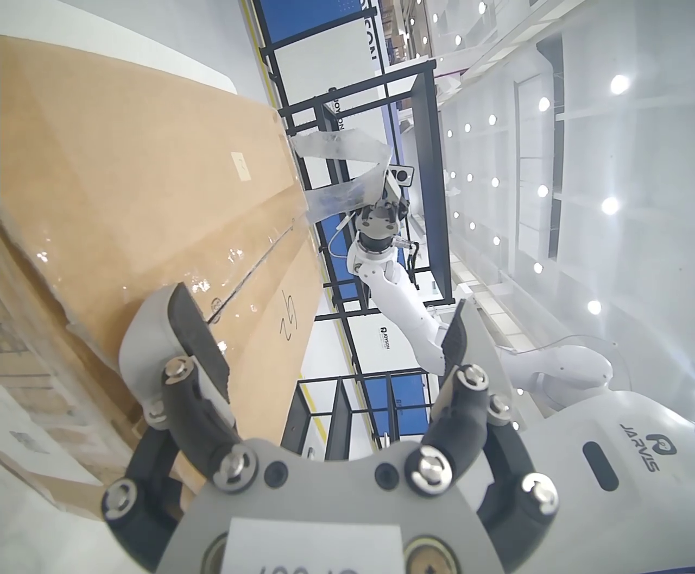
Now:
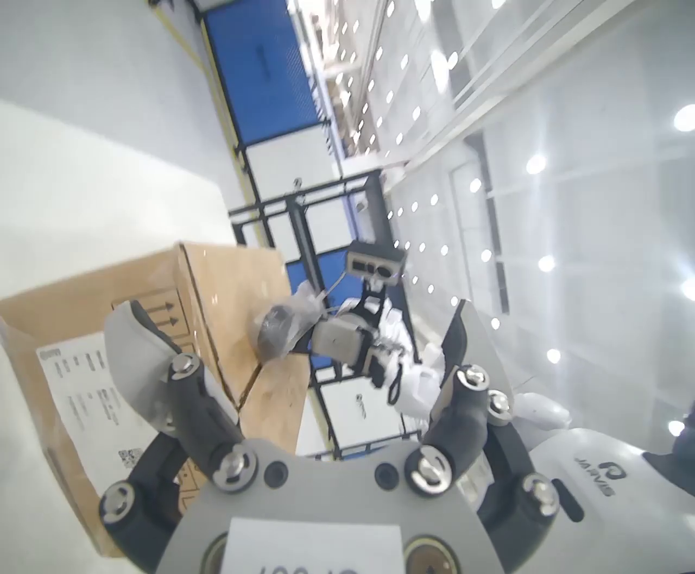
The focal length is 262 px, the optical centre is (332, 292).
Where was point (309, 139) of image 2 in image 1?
[348, 36]
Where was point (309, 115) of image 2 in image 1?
[350, 6]
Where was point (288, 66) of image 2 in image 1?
out of view
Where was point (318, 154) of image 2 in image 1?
[359, 56]
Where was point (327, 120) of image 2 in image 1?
[371, 10]
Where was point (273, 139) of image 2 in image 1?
[305, 37]
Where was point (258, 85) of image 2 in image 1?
out of view
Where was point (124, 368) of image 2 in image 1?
moved
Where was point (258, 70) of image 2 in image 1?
out of view
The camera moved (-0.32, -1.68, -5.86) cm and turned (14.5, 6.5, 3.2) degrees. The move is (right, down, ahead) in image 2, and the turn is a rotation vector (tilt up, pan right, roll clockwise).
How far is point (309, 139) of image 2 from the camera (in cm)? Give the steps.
Match in image 1: (348, 36)
Lens distortion: too large to triangulate
Estimated depth ≈ 271.4 cm
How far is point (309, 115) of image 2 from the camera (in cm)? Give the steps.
Match in image 1: (350, 6)
Lens distortion: too large to triangulate
Estimated depth ≈ 265.8 cm
